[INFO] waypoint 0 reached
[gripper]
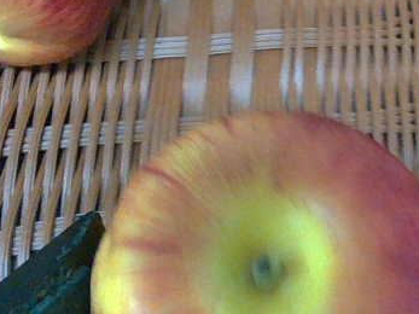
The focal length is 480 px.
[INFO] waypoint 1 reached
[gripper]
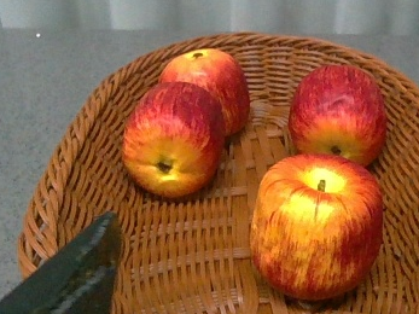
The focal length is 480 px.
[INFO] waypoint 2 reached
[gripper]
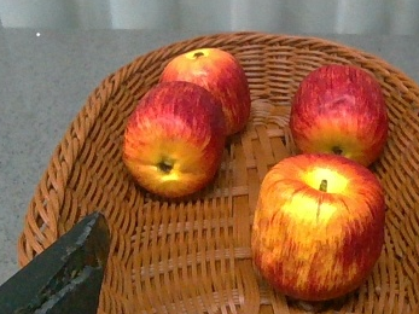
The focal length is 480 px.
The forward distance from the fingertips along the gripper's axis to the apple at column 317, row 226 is 8.9 cm.
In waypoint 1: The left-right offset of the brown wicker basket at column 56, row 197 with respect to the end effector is 11.0 cm to the left.
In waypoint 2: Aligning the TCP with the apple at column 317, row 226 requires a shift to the right.
